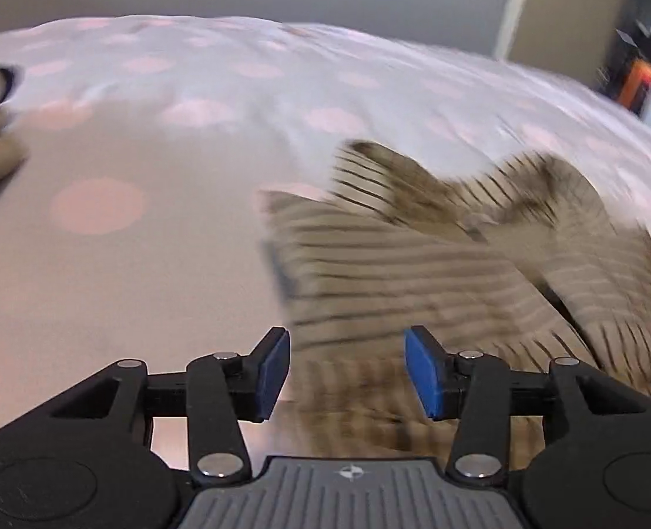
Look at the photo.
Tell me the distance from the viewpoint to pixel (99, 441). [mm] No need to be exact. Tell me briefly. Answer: 63mm, roughly.
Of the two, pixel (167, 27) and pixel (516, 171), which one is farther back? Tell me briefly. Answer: The more distant is pixel (167, 27).
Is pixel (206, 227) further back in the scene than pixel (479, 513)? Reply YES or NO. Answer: YES.
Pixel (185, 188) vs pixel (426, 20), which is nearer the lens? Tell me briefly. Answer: Pixel (185, 188).
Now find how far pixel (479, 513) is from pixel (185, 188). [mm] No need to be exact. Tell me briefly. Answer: Somewhere around 323mm.
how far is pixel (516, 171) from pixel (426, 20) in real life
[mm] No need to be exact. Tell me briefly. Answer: About 1330mm, straight-line.
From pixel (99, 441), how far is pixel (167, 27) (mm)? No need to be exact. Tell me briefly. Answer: approx 902mm
